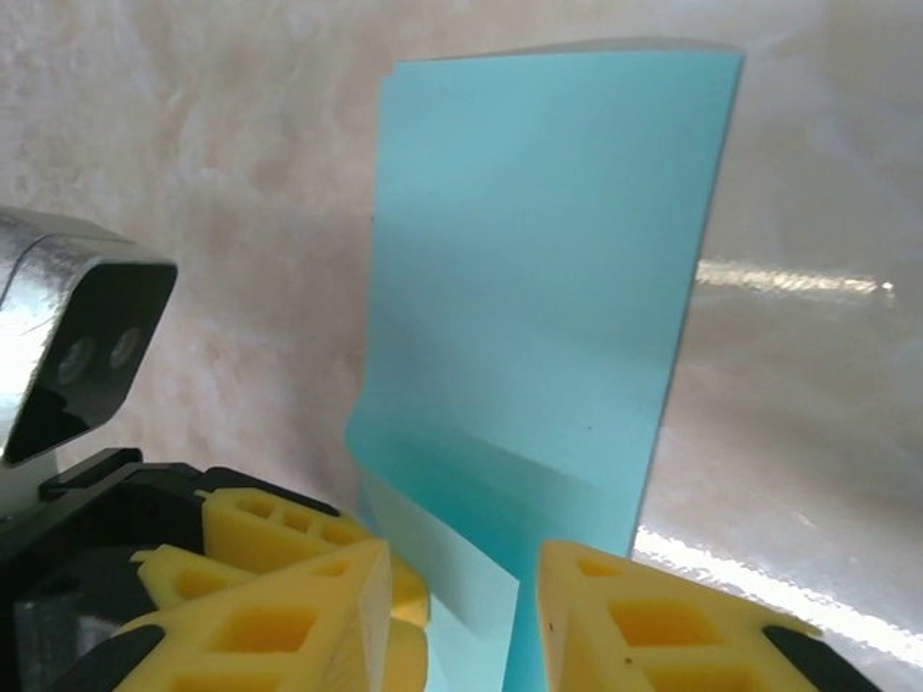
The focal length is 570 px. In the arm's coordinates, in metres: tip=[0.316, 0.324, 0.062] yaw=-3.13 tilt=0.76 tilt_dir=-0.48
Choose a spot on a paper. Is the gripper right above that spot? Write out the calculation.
Paper: at (542, 183)
Spot straight below the gripper: (603, 483)
Offset right in the image ≈ -0.015 m
Offset up in the image ≈ 0.069 m
Image right, in the arm's axes = (cos(yaw), sin(yaw)) = (cos(-3.13), sin(-3.13)) = (-1.000, -0.012)
Image up, in the arm's axes = (-sin(yaw), cos(yaw)) = (0.012, -1.000)
Move = offset right * image right + offset up * image up = -0.015 * (-1.000, -0.012) + 0.069 * (0.012, -1.000) = (0.016, -0.069) m
Target = tip + move = (0.316, 0.324) + (0.016, -0.069) = (0.332, 0.255) m
Length of the move = sqrt(0.016^2 + (-0.069)^2) = 0.071 m
Lined up (within 0.02 m)? 0.071 >= 0.02, so no
